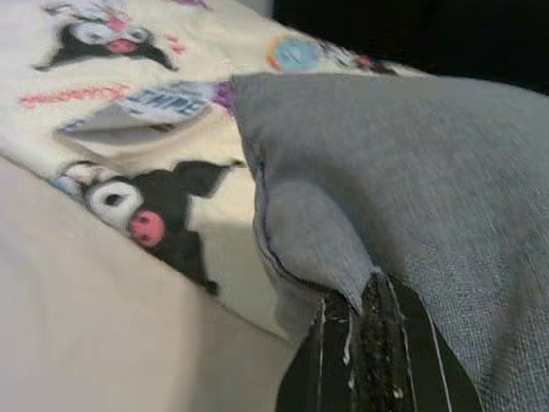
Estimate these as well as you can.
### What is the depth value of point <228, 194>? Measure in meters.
Looks like 0.535 meters.

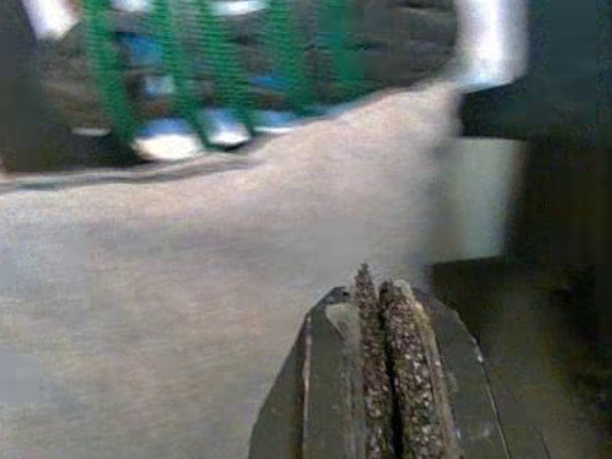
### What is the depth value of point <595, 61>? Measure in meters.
Looks like 0.326 meters.

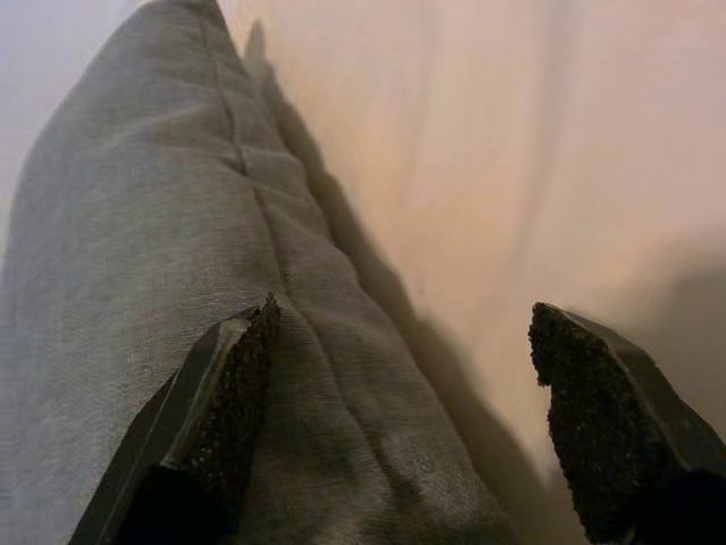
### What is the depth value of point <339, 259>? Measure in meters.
Looks like 0.172 meters.

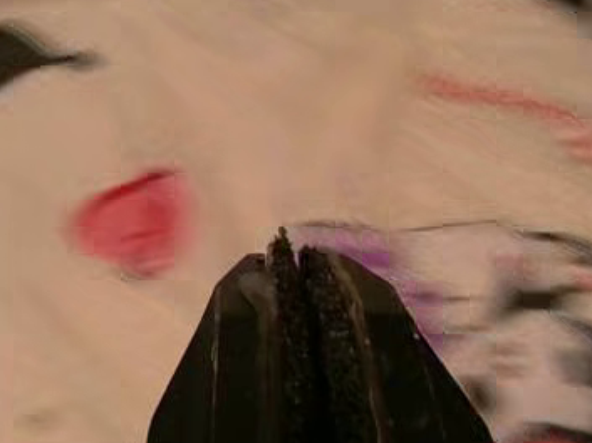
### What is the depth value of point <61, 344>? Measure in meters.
Looks like 0.363 meters.

